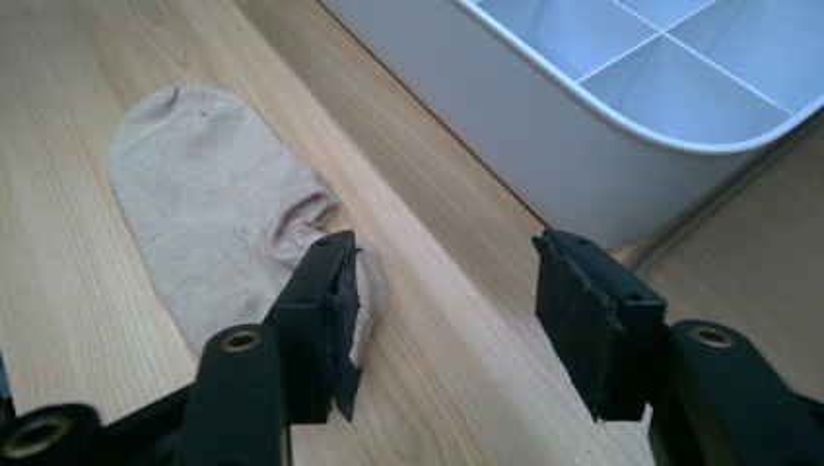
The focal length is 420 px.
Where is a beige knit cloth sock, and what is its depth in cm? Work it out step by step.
Position in the image: (228, 202)
Endpoints: (140, 250), (292, 151)
Size in the image = √((292 − 140)² + (250 − 151)²) = 181 px
Actual size ≈ 8.2 cm
Depth = focal length × actual size / size in the image = 420 × 8.2 / 181 = 19.0 cm
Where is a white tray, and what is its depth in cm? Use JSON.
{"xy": [655, 115], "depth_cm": 19.5}
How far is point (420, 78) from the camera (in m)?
0.21
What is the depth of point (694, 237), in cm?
19.3
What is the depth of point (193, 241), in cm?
19.2
